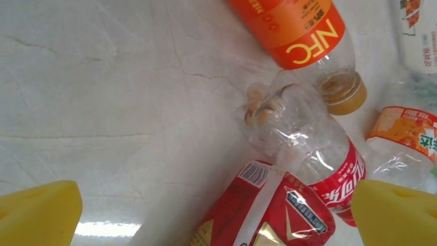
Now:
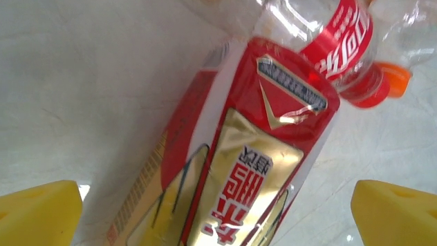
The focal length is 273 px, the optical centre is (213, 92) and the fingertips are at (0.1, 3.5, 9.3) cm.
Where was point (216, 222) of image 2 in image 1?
out of view
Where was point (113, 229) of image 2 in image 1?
out of view
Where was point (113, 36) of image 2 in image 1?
[188, 142]
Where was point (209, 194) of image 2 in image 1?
out of view
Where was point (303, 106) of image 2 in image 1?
[310, 228]
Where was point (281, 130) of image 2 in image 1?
[293, 242]
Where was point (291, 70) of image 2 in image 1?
[307, 203]
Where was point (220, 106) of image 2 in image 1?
[259, 219]
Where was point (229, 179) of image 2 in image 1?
out of view
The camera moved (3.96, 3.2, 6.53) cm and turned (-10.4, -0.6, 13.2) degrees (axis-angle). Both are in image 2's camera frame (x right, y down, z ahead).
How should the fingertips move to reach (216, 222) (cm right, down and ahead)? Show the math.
In image 1: out of view, so can't triangulate
Depth by eye ≈ 10.4 cm
Right of the camera = (x - centre x) · depth / focal length = (216 - 213) · 10.4 / 273 = 0.1 cm
Down from the camera = (y - centre y) · depth / focal length = (222 - 92) · 10.4 / 273 = 5.0 cm
Offset = (right, down, depth) - fingertips = (0.1, 5.0, 10.4) - (0.1, 3.5, 9.3) = (0.0, 1.5, 1.1) cm
Between the fingers? no
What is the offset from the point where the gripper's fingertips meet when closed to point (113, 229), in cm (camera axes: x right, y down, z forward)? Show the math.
In image 1: out of view, so can't triangulate
Depth by eye ≈ 12.0 cm
Right of the camera = (x - centre x) · depth / focal length = (113 - 213) · 12.0 / 273 = -4.4 cm
Down from the camera = (y - centre y) · depth / focal length = (229 - 92) · 12.0 / 273 = 6.0 cm
Offset = (right, down, depth) - fingertips = (-4.4, 6.0, 12.0) - (0.1, 3.5, 9.3) = (-4.5, 2.5, 2.7) cm
Between the fingers? no
